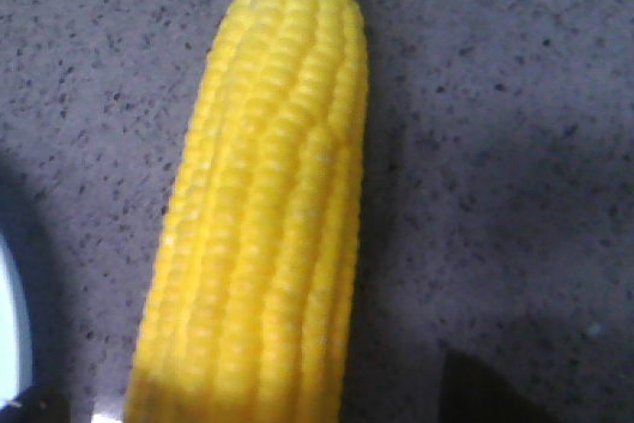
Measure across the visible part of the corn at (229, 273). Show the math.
True size ~ 4.6 cm
Endpoints: (155, 264), (351, 290)
Size in pixels = sqrt((351 - 155)**2 + (290 - 264)**2) = 198 px
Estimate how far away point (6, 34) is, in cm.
20.3
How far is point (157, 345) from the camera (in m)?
0.131
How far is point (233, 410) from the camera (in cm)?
12.1
